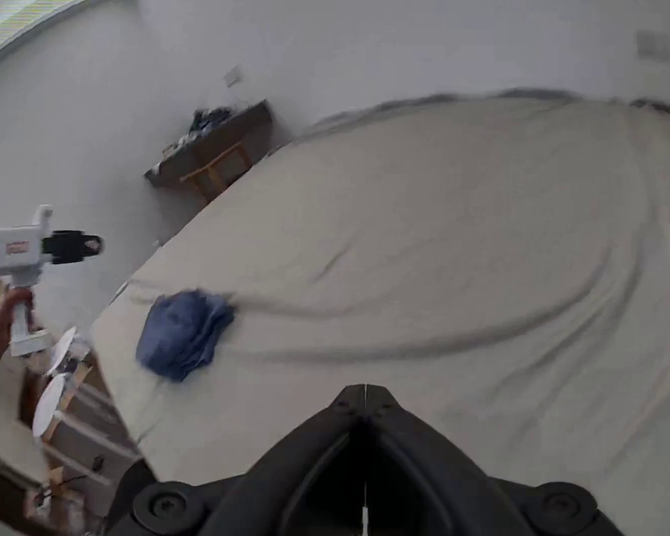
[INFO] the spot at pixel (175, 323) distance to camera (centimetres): 46
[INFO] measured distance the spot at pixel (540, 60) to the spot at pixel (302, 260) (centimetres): 116
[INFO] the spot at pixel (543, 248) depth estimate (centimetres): 34
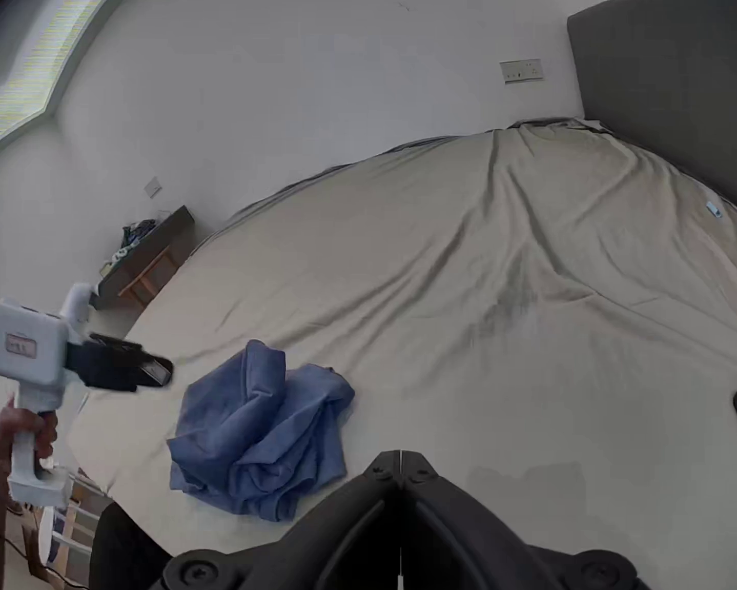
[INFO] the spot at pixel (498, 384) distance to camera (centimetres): 25
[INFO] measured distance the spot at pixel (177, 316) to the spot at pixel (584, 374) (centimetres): 97
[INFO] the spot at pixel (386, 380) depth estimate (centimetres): 30
